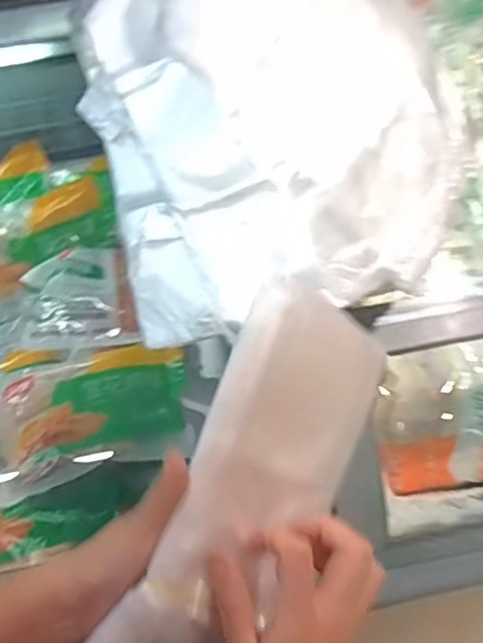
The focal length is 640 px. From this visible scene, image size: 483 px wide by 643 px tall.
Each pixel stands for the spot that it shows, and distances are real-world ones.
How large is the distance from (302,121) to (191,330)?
0.21 metres

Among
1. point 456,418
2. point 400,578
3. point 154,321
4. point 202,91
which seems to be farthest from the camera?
point 456,418

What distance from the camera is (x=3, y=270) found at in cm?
101.5

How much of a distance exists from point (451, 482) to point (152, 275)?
0.54 metres

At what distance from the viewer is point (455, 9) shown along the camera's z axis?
1.26 m

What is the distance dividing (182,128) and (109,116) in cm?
9.7

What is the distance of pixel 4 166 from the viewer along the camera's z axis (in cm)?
102.9

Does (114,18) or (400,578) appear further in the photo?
(400,578)

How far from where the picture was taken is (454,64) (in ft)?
3.64

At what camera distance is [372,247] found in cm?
56.3

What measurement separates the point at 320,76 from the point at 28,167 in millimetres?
619

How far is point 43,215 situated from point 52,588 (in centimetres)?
72.7

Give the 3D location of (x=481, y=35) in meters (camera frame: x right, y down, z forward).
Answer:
(0.409, -0.488, 1.130)

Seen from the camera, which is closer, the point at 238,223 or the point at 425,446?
the point at 238,223

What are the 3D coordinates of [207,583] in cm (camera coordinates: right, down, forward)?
(-2.0, 14.9, 35.5)

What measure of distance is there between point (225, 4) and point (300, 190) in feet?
0.56

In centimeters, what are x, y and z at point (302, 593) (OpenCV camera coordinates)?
(3.4, 15.3, 35.3)

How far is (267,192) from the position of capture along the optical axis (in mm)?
537

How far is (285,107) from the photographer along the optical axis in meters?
0.56

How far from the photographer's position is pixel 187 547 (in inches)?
13.50

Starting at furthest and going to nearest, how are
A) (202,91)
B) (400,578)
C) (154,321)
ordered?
(400,578) → (154,321) → (202,91)

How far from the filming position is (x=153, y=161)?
56.8cm

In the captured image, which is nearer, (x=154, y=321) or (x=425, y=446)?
(x=154, y=321)
